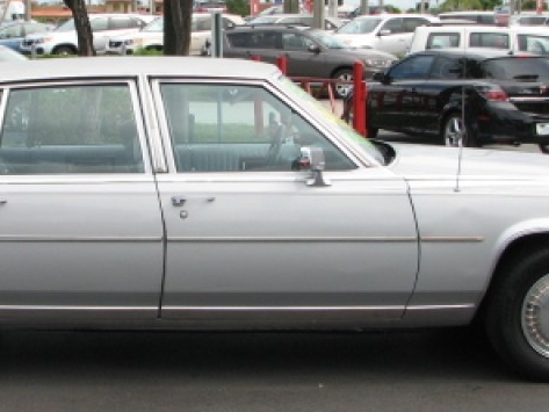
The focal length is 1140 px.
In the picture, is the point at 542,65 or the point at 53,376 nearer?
the point at 53,376

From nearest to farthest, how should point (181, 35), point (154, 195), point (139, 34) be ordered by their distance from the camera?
point (154, 195) < point (181, 35) < point (139, 34)

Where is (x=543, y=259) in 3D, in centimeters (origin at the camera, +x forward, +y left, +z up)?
(555, -127, -25)

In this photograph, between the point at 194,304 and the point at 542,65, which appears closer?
the point at 194,304

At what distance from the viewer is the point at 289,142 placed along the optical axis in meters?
5.52

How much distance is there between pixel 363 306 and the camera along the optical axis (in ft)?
17.9

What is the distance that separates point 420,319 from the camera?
5559 millimetres

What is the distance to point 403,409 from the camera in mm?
5393

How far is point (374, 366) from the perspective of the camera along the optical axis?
6.04 meters

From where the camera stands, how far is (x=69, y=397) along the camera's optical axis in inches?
215

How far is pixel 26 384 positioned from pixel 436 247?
2.11 m

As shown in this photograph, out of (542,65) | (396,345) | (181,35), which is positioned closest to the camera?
(396,345)

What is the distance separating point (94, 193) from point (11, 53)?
529 inches

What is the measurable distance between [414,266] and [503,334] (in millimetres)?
597

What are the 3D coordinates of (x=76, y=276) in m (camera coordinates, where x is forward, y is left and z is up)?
(5.27, 0.92, -0.33)

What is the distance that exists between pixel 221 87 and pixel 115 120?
539 mm

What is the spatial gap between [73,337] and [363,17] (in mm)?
28970

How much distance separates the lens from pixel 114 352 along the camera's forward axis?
20.3 ft

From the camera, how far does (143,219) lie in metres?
5.25

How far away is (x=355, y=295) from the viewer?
5.42 m

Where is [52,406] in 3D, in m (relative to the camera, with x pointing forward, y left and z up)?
(5.32, 1.04, -0.94)

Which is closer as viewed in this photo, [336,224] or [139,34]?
[336,224]

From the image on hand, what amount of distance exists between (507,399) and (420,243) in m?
0.86
